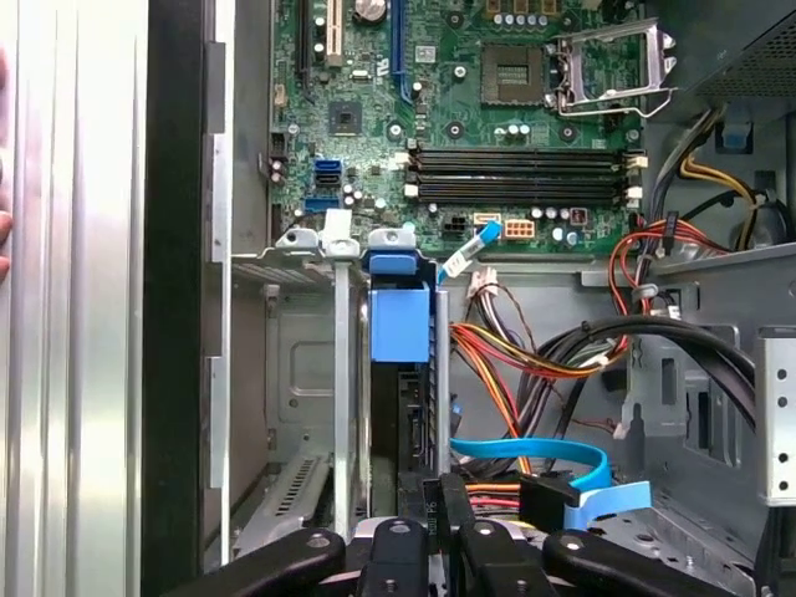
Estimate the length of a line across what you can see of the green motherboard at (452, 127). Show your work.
True size ~ 24.7 cm
Edges: (271, 127), (641, 127)
Apparent size = 641 - 271 = 370 px
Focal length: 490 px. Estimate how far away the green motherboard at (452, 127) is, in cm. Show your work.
Depth = focal length * true size / apparent size = 490 * 24.7 / 370 = 32.7 cm
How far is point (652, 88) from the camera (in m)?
0.30
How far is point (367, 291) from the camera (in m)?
0.19
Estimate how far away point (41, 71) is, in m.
0.34
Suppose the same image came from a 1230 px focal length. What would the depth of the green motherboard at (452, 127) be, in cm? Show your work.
Depth = focal length * true size / apparent size = 1230 * 24.7 / 370 = 82.1 cm
